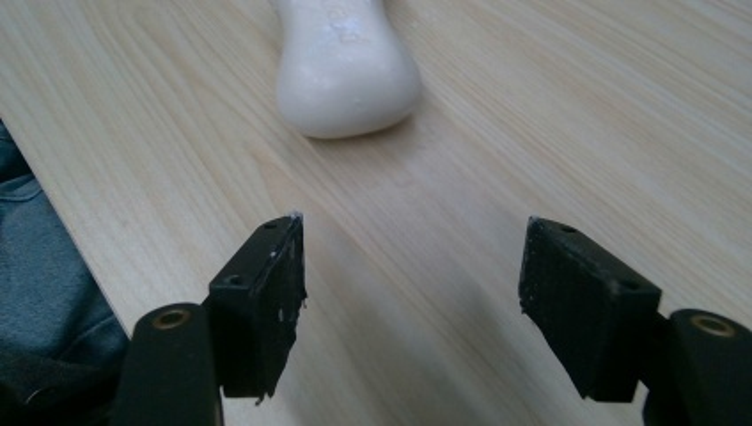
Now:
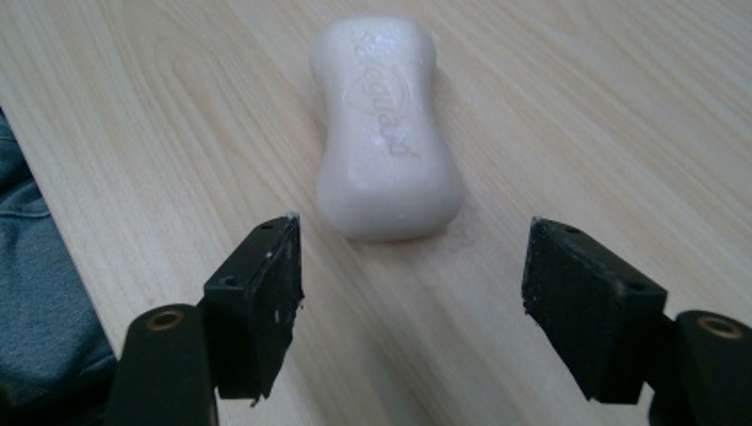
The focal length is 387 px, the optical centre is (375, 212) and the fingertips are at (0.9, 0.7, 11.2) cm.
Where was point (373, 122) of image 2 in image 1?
[322, 17]
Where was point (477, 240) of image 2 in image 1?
[445, 135]
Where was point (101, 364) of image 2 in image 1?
[97, 329]
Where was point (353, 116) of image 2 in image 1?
[303, 15]
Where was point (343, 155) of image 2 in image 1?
[295, 50]
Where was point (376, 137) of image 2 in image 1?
[326, 29]
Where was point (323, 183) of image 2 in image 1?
[280, 85]
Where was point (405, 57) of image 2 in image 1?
out of view
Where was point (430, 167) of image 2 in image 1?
[381, 50]
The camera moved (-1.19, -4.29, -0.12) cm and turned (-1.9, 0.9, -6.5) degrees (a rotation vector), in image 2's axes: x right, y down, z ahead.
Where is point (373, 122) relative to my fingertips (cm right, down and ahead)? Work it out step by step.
In image 1: (322, 17)
Lens distortion: small
With the camera's turn undone = (322, 17) rotated by (1.9, -0.9, 6.5) degrees = (338, -5)
Shift in y = -5 - 122 = -127 px
Pixels from centre = -5 - 212 = -217 px
Depth = (focal length * move down - pixels from centre * move ahead) / shift = (387 * (-4.29) - (-217) * (-0.12)) / (-127) = (-1660.23 - 26.04) / (-127) = -1686.27 / (-127) = 13.3 cm
Right of the camera = (x - centre x) * depth / focal length = (373 - 375) * 13.3 / 387 = -0.1 cm
Down from the camera = (y - centre y) * depth / focal length = (122 - 212) * 13.3 / 387 = -3.1 cm
Offset = (right, down, depth) - fingertips = (-0.1, -3.1, 13.3) - (0.9, 0.7, 11.2) = (-1.0, -3.8, 2.1) cm
Is that point where the fingertips would close? no
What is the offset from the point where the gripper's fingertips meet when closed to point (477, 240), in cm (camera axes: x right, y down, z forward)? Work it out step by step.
In image 1: (445, 135)
Lens distortion: small
With the camera's turn undone = (445, 135) rotated by (1.9, -0.9, 6.5) degrees = (448, 130)
Shift in y = 130 - 240 = -110 px
Pixels from centre = 130 - 212 = -82 px
Depth = (focal length * move down - pixels from centre * move ahead) / shift = (387 * (-4.29) - (-82) * (-0.12)) / (-110) = (-1660.23 - 9.84) / (-110) = -1670.07 / (-110) = 15.2 cm
Right of the camera = (x - centre x) * depth / focal length = (477 - 375) * 15.2 / 387 = 4.0 cm
Down from the camera = (y - centre y) * depth / focal length = (240 - 212) * 15.2 / 387 = 1.1 cm
Offset = (right, down, depth) - fingertips = (4.0, 1.1, 15.2) - (0.9, 0.7, 11.2) = (3.1, 0.4, 4.0) cm
Is that point where the fingertips would close? no
